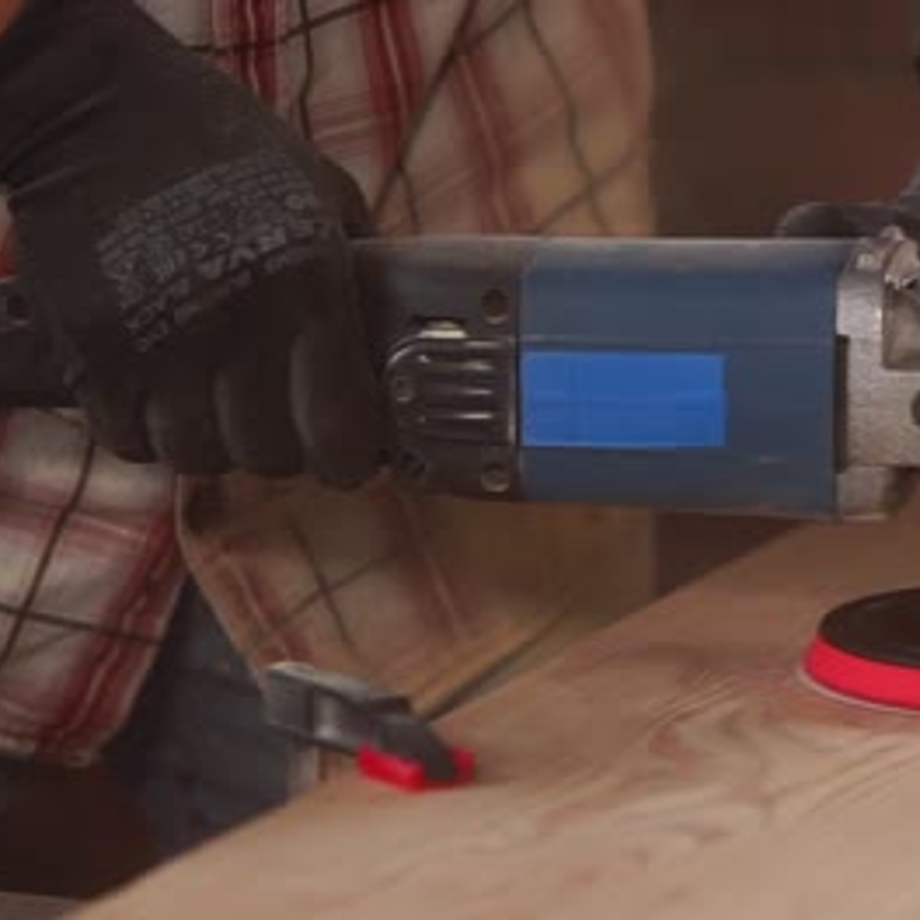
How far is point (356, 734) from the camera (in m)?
1.171
